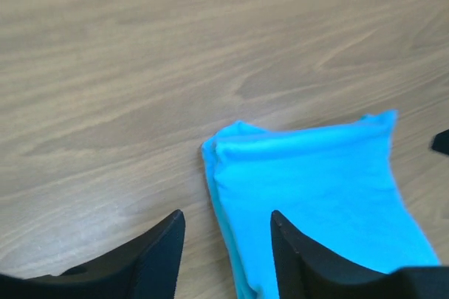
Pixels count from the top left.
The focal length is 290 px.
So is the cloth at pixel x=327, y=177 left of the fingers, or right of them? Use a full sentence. Relative to my fingers, the cloth is on my right.
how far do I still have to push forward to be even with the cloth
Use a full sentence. Only counting the approach direction, the cloth is forward of the fingertip plane by 0.098 metres.
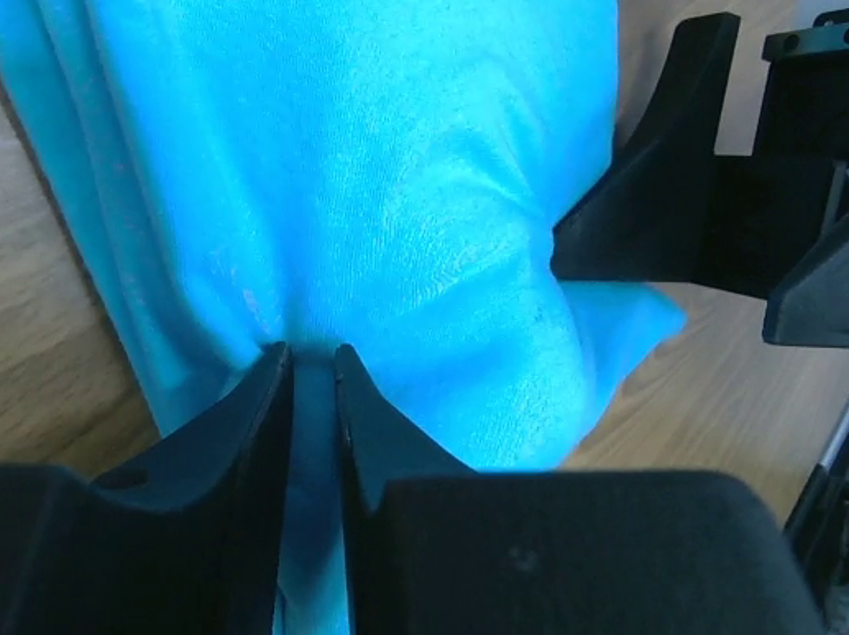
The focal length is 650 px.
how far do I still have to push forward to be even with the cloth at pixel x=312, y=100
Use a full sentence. Only counting the approach direction, the cloth is forward of the fingertip plane by 0.039 metres.
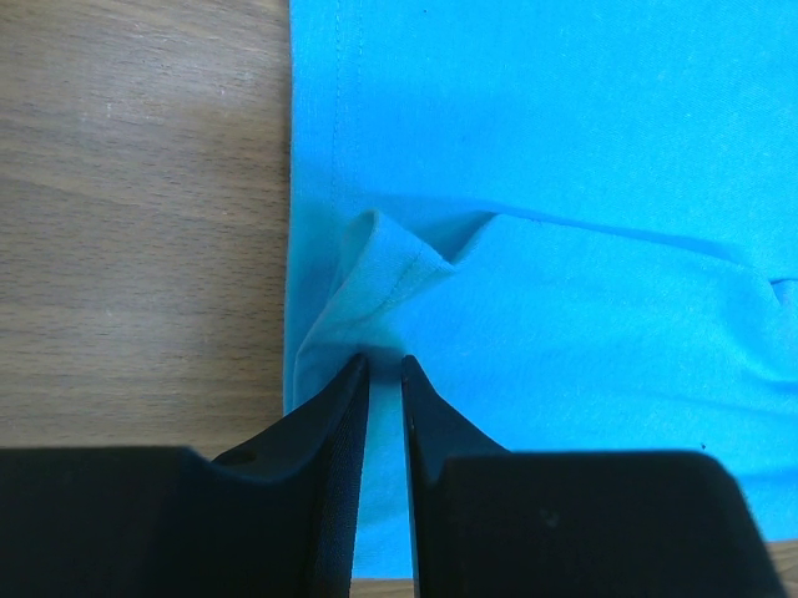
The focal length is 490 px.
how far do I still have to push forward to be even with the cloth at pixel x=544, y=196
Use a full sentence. Only counting the approach direction, the cloth is forward of the fingertip plane by 0.039 metres.
